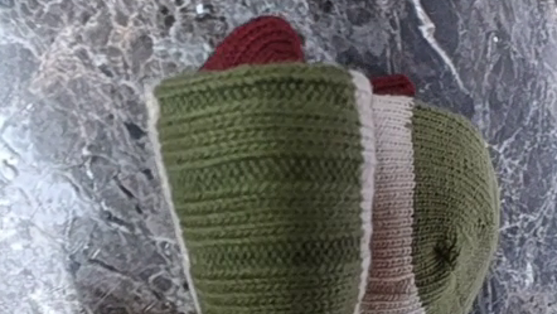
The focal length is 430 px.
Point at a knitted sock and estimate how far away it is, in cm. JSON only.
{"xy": [266, 149], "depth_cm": 6.2}
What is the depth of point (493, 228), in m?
0.11
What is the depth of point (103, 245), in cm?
9.2
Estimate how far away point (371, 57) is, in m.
0.11
